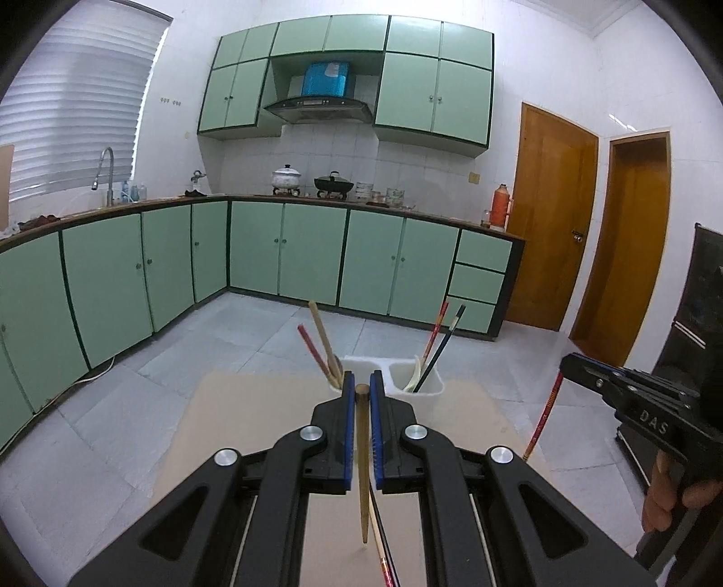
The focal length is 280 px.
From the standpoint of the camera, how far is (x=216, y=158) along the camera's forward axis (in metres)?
2.093

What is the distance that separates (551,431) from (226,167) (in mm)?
3244

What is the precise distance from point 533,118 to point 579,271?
4.798 feet

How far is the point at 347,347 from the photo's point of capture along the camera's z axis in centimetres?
159.1

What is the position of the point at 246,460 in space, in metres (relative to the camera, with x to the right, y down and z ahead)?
(-0.034, 0.045, 0.068)

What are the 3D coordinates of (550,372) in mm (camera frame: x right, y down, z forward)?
(1302, 450, 1553)

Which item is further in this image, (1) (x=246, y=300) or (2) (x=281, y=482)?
(1) (x=246, y=300)

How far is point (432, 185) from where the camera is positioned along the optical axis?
2.032 m

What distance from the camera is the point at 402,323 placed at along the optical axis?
1946 millimetres

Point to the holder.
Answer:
[402,375]

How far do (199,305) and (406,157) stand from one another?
1961mm

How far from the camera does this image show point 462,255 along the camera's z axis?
168.9 cm

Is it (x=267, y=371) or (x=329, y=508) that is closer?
(x=329, y=508)

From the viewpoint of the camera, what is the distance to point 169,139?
1.466 meters

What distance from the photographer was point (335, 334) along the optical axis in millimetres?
1712

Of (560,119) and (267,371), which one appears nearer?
(267,371)

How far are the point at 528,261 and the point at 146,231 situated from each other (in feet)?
9.106

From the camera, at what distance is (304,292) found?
1.988 m
